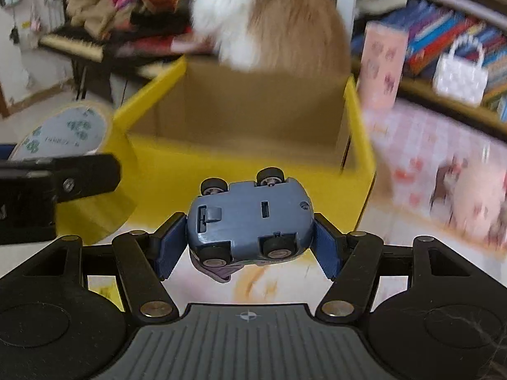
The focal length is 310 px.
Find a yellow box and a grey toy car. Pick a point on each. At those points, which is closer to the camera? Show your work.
Yellow box: pixel (205, 120), depth ≈ 46.4 cm
Grey toy car: pixel (260, 221), depth ≈ 12.0 cm
Depths: 12.0 < 46.4
Answer: grey toy car
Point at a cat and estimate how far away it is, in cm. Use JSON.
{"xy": [265, 17], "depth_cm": 50.5}
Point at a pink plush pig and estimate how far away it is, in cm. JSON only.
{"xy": [479, 194], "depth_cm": 29.2}
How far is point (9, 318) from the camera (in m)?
0.042
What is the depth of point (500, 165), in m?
0.439
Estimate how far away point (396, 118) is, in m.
0.557
